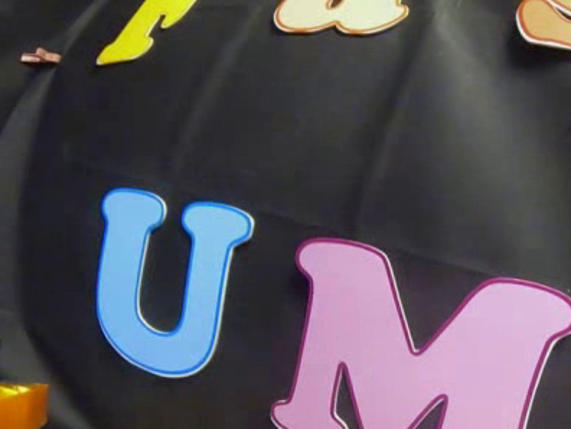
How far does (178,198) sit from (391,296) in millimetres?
378

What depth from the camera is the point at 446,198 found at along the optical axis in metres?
0.507

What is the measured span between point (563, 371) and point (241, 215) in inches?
18.33

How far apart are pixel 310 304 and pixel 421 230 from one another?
173 mm

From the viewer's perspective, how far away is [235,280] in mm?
639

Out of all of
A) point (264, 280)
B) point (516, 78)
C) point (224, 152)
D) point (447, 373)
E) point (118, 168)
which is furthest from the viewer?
point (118, 168)

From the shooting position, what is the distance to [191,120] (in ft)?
2.408

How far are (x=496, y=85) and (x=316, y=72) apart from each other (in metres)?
0.257

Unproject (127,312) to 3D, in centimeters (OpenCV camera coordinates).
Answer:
(-27.2, 16.0, 72.2)

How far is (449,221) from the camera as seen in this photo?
0.497 m

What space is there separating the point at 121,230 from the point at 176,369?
10.29 inches

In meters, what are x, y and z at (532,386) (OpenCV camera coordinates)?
(0.252, 0.205, 0.401)

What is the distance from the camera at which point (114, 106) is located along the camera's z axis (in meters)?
0.819

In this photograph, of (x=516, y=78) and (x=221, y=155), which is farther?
(x=221, y=155)

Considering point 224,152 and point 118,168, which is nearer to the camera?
point 224,152

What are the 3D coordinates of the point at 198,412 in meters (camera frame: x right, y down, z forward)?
(-0.162, 0.330, 0.668)

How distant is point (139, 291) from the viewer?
28.31 inches

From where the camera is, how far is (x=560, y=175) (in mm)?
445

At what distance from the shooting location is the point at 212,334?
64.4 cm

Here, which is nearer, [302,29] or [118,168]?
[302,29]

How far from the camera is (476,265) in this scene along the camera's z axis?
0.466m

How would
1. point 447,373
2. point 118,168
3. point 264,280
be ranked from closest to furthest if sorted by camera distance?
point 447,373
point 264,280
point 118,168
